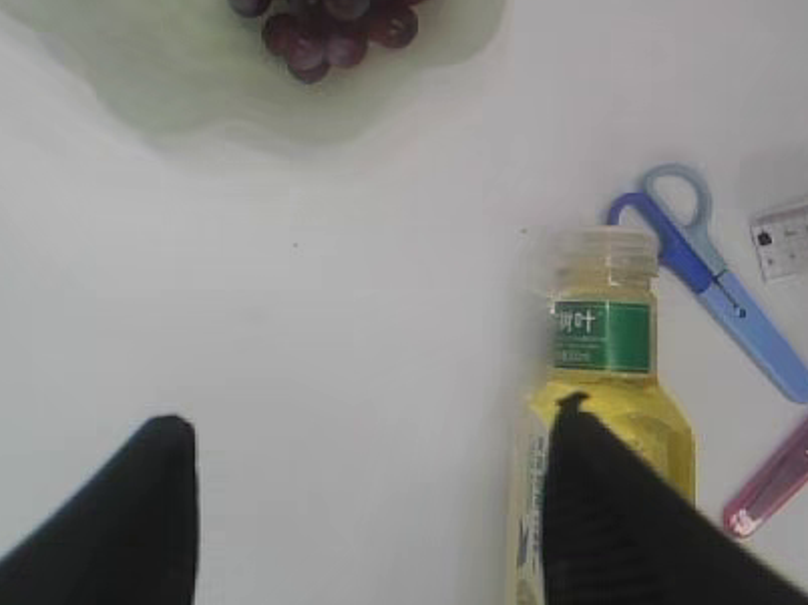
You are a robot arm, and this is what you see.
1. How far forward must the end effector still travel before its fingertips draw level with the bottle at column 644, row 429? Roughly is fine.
That'd be 23 cm.
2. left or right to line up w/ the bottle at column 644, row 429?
Right for the bottle at column 644, row 429.
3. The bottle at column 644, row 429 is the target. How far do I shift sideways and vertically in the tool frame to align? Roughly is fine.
It's 11 cm to the right and 14 cm down.
